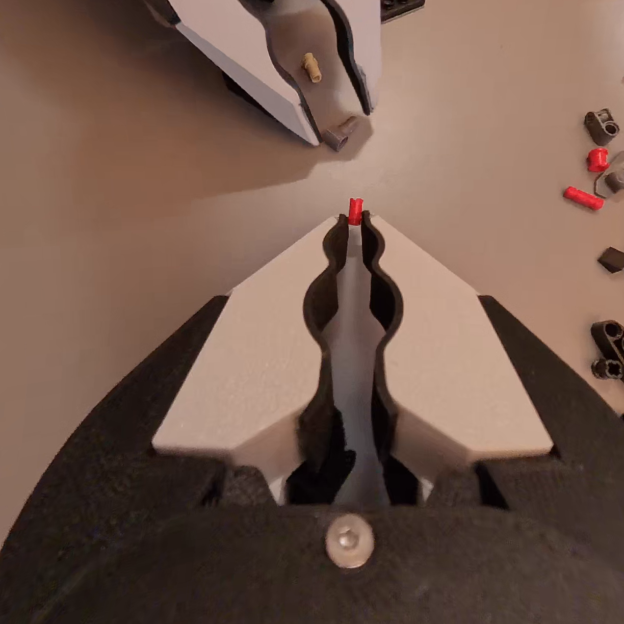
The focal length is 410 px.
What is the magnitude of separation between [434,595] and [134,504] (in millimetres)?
41

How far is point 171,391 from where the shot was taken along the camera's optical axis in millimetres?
78

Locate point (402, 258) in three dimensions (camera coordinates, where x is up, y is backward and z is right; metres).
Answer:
(0.015, -0.104, 0.024)

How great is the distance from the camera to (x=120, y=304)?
16.2cm

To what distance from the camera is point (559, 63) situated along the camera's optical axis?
6.55 inches

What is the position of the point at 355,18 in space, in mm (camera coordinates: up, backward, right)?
(100, -126, 15)

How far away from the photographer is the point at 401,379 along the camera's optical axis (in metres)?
0.075

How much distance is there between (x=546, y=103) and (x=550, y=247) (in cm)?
6.9

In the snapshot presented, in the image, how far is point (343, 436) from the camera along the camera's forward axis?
15.1 centimetres

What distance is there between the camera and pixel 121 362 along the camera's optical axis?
0.522 feet

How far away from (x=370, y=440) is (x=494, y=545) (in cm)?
10.0

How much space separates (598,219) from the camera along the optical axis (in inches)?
6.12

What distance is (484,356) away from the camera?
0.078m

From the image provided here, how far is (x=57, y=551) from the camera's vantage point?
60 mm

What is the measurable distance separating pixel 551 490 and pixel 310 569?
0.115 feet

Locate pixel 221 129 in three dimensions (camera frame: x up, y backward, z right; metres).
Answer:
(0.079, -0.171, -0.038)
